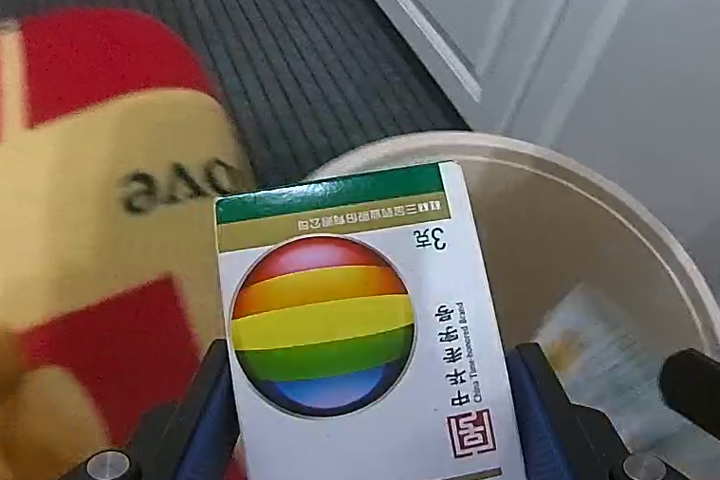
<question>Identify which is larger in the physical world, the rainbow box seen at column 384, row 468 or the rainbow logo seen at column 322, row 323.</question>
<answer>The rainbow box.</answer>
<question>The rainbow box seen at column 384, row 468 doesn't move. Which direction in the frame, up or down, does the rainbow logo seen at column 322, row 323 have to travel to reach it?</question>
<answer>Down.</answer>
